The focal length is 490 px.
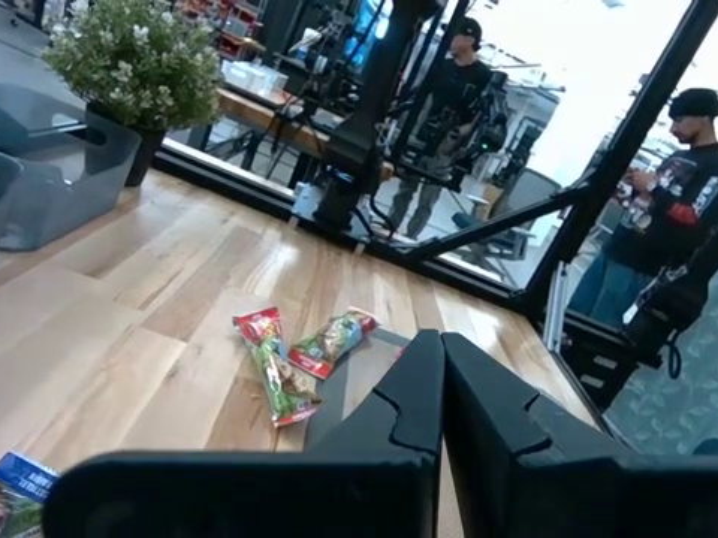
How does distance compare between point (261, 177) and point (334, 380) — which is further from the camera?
point (261, 177)

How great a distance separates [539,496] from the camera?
50 mm

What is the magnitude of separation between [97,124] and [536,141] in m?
3.572

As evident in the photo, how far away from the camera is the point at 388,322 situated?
0.575m

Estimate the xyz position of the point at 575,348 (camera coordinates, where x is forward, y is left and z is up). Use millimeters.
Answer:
(809, -376, -139)

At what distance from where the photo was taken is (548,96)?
350.7cm

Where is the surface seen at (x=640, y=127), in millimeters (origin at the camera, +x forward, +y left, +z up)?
(681, -419, 210)

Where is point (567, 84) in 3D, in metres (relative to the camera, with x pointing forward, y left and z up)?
(3.452, -1.545, 1.367)

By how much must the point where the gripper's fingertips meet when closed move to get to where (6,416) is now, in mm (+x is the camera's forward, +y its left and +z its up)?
(174, 213, -61)

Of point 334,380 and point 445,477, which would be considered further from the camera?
point 334,380

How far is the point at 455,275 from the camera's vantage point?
2.527 ft

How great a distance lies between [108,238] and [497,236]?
584 millimetres

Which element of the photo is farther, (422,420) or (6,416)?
(6,416)

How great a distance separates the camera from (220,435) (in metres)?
0.325

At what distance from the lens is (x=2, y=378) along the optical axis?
0.304 m

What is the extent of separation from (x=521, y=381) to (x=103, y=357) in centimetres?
34.4

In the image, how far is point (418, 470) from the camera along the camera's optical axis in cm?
3.5

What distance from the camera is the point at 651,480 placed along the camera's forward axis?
0.033 m

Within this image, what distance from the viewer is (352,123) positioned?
27.33 inches

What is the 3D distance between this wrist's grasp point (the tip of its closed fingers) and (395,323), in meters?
0.473

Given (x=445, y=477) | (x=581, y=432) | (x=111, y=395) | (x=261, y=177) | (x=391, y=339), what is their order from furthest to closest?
1. (x=261, y=177)
2. (x=391, y=339)
3. (x=445, y=477)
4. (x=111, y=395)
5. (x=581, y=432)

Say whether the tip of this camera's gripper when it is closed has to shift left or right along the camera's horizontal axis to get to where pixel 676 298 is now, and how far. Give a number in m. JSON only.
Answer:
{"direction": "right", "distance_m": 0.520}

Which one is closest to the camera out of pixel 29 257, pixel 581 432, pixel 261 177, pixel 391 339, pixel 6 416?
pixel 581 432

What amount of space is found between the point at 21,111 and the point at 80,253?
179mm

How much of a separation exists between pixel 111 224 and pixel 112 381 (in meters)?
0.245

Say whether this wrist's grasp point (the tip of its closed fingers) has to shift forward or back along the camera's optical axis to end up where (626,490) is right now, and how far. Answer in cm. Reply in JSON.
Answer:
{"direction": "back", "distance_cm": 7.4}

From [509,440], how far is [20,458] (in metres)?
0.261
